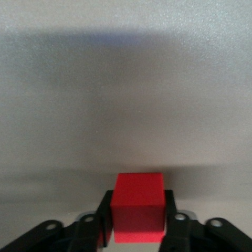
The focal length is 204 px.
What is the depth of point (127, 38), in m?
0.120
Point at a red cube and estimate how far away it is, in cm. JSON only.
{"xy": [138, 207], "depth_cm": 12.7}
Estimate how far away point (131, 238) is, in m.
0.135
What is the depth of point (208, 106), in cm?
13.7
